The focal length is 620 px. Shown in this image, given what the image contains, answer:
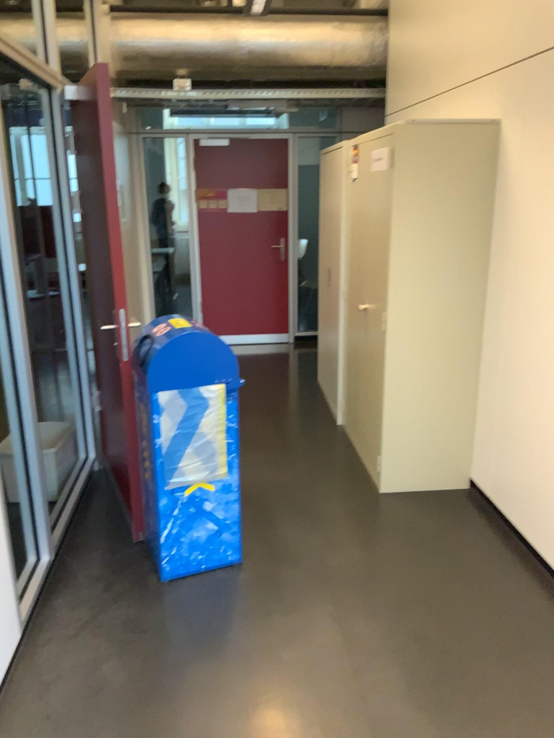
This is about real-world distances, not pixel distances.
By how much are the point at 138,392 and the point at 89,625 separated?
3.06 feet

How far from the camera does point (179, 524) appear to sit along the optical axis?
8.61 feet

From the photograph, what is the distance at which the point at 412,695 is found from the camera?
2.02 metres

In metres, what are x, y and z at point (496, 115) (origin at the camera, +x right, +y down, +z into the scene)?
(1.04, -1.16, 2.91)

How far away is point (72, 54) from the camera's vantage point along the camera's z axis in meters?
4.20

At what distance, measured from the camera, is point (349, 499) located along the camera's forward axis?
3322 millimetres

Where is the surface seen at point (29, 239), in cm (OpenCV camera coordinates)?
(-133, -66, 331)

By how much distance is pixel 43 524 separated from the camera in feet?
8.54

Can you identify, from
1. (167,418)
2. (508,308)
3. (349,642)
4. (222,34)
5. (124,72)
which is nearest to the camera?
(349,642)

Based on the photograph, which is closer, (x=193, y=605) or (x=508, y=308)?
(x=193, y=605)

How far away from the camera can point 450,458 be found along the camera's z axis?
3.39m

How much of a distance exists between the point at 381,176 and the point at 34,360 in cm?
209

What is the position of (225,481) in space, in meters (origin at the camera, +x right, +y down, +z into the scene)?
(-0.22, 0.52, 2.63)

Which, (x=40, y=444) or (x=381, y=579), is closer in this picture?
(x=381, y=579)

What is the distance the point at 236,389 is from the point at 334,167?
184 cm

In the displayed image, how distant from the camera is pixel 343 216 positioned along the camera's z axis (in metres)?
3.92

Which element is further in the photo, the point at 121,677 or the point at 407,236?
the point at 407,236

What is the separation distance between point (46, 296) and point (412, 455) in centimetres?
218

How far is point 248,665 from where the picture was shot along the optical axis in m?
2.15

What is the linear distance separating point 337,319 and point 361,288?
2.16 ft

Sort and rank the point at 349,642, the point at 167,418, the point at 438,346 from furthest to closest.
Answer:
the point at 438,346 > the point at 167,418 > the point at 349,642

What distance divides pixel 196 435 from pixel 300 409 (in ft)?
7.28

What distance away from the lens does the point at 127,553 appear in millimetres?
2822
